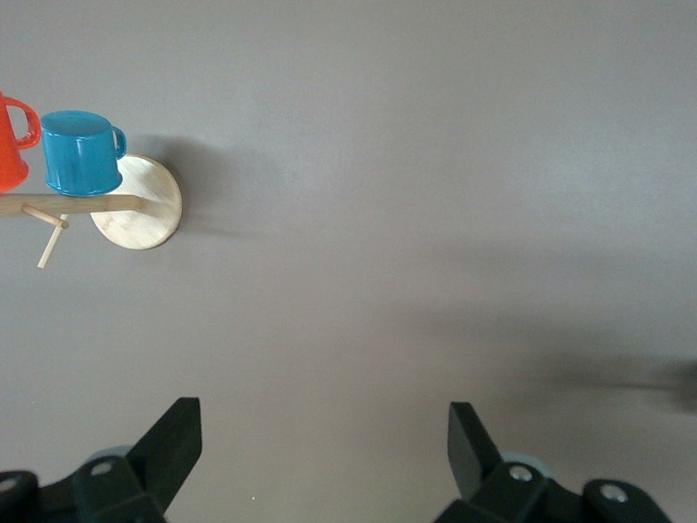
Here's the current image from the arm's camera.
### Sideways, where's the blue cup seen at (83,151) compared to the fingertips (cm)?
left 26.5

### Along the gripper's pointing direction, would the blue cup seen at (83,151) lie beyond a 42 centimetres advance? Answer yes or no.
no

